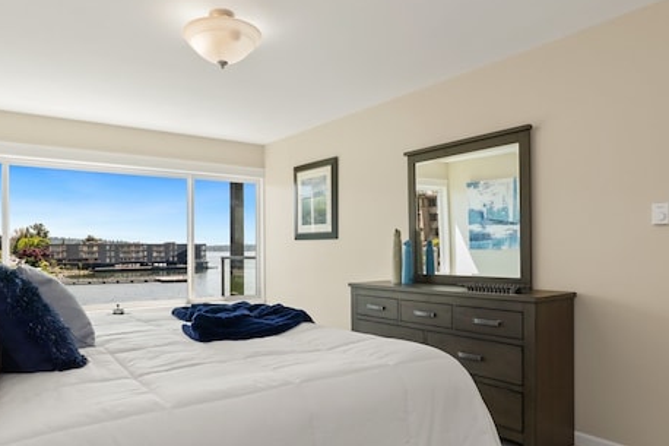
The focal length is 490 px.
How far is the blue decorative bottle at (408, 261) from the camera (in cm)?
384.2
